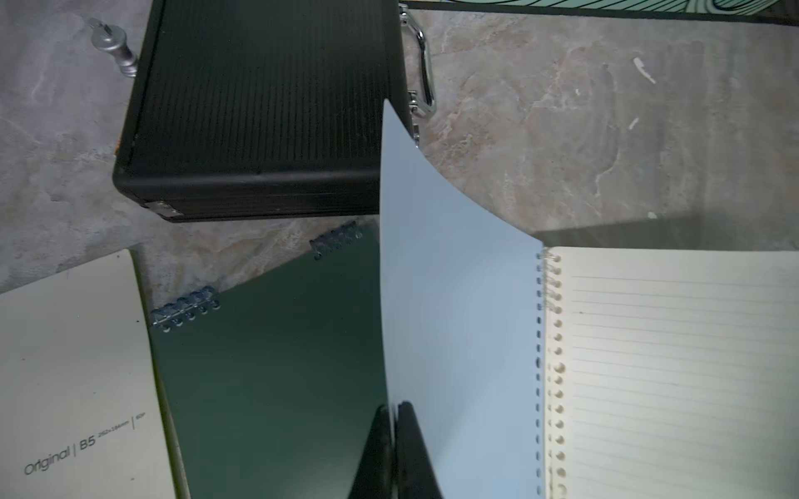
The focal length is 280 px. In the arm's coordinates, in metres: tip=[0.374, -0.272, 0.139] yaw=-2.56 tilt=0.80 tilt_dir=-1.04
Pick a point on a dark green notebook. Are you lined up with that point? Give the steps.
Dark green notebook: pixel (267, 367)
Spot straight below the gripper: (386, 379)
Gap right in the image ≈ -0.090 m
Gap up in the image ≈ 0.009 m
Image right, in the arm's axes = (cos(yaw), sin(yaw)) = (cos(-2.56), sin(-2.56)) = (-0.836, -0.549)
Image up, in the arm's axes = (-sin(yaw), cos(yaw)) = (0.549, -0.836)
Move = gap right · image right + gap up · image up = -0.090 · (-0.836, -0.549) + 0.009 · (0.549, -0.836) = (0.080, 0.042) m
Target = tip + move = (0.374, -0.272) + (0.080, 0.042) = (0.454, -0.230) m
Length of the move = √(0.080² + 0.042²) = 0.090 m
Lined up (within 0.02 m)? 0.090 ≥ 0.02, so no
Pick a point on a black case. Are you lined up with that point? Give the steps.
Black case: pixel (259, 108)
Spot straight below the gripper: (386, 379)
Gap right in the image ≈ -0.095 m
Gap up in the image ≈ 0.177 m
Image right, in the arm's axes = (cos(yaw), sin(yaw)) = (cos(-2.56), sin(-2.56)) = (-0.836, -0.549)
Image up, in the arm's axes = (-sin(yaw), cos(yaw)) = (0.549, -0.836)
Move = gap right · image right + gap up · image up = -0.095 · (-0.836, -0.549) + 0.177 · (0.549, -0.836) = (0.177, -0.096) m
Target = tip + move = (0.374, -0.272) + (0.177, -0.096) = (0.551, -0.368) m
Length of the move = √(0.177² + (-0.096)²) = 0.201 m
Lined up (within 0.02 m)? 0.201 ≥ 0.02, so no
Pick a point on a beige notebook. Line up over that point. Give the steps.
Beige notebook: pixel (73, 346)
Spot straight below the gripper: (386, 379)
Gap right in the image ≈ -0.235 m
Gap up in the image ≈ 0.024 m
Image right, in the arm's axes = (cos(yaw), sin(yaw)) = (cos(-2.56), sin(-2.56)) = (-0.836, -0.549)
Image up, in the arm's axes = (-sin(yaw), cos(yaw)) = (0.549, -0.836)
Move = gap right · image right + gap up · image up = -0.235 · (-0.836, -0.549) + 0.024 · (0.549, -0.836) = (0.210, 0.109) m
Target = tip + move = (0.374, -0.272) + (0.210, 0.109) = (0.584, -0.163) m
Length of the move = √(0.210² + 0.109²) = 0.237 m
Lined up before the move (within 0.02 m)? 0.237 ≥ 0.02, so no
